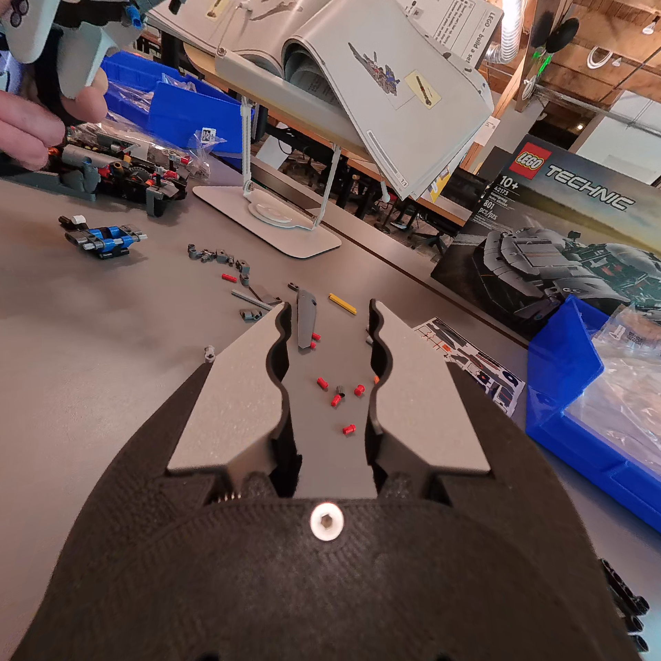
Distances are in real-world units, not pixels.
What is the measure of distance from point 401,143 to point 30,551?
452mm

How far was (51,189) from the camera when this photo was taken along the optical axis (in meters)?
0.303

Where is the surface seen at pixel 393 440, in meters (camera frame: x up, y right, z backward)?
(-0.027, 0.016, -0.068)

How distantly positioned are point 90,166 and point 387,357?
1.275ft

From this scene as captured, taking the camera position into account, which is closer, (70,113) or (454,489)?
(454,489)

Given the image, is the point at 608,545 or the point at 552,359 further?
the point at 552,359

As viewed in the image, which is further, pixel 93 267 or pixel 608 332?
pixel 608 332

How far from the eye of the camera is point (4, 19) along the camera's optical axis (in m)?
0.164

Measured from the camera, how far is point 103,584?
0.045m

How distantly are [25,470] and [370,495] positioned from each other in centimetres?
18.7

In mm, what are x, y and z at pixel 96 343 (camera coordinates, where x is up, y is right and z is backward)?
(-9, -164, -194)

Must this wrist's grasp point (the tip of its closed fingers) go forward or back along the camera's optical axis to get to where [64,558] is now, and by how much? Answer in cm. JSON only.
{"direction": "back", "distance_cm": 10.4}

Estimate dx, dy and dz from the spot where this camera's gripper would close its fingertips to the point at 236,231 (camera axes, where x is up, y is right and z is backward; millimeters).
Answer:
(129, -137, -248)

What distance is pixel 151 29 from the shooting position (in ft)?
11.151

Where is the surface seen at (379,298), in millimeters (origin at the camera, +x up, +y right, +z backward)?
(48, 73, -414)

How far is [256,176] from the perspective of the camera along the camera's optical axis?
2.094 ft

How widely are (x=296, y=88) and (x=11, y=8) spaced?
249mm

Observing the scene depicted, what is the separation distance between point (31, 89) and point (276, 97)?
0.237 meters

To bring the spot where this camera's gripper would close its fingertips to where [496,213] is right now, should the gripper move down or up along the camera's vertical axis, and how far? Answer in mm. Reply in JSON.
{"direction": "up", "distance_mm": 187}

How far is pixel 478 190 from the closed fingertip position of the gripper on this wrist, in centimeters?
372.2

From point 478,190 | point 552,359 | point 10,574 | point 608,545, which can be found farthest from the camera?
point 478,190

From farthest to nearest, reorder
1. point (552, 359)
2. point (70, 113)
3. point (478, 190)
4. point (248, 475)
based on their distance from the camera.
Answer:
1. point (478, 190)
2. point (552, 359)
3. point (70, 113)
4. point (248, 475)

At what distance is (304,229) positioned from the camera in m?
0.495

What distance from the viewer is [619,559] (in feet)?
0.735

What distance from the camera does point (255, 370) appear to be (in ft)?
0.290

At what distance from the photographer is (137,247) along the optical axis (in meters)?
0.288

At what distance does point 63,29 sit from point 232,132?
55.3 centimetres
